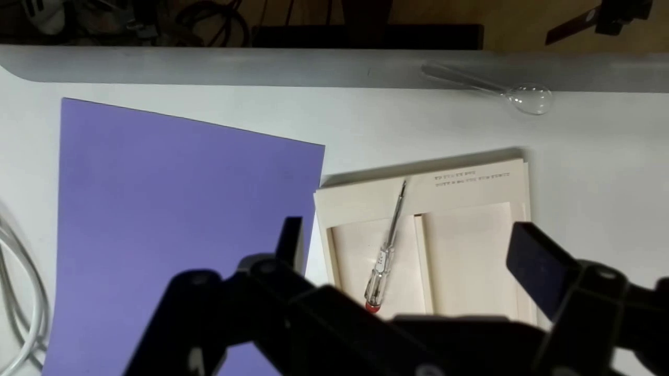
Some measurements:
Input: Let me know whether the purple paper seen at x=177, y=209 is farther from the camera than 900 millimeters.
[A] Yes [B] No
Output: [B]
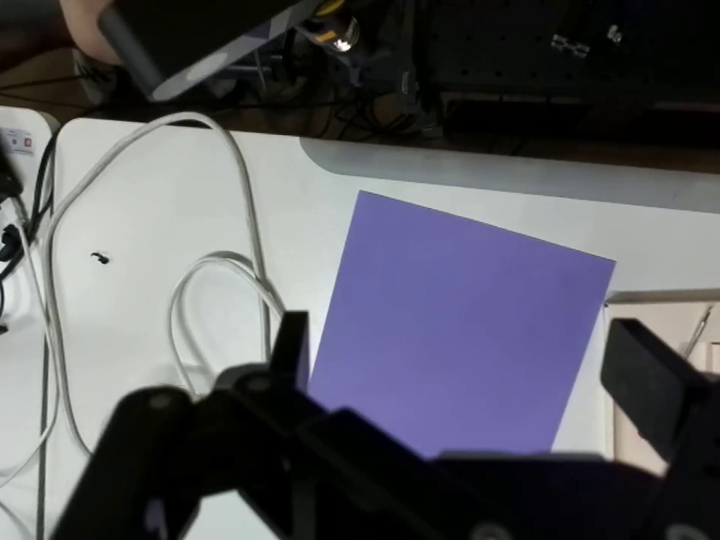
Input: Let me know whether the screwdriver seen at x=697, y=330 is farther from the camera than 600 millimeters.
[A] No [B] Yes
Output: [A]
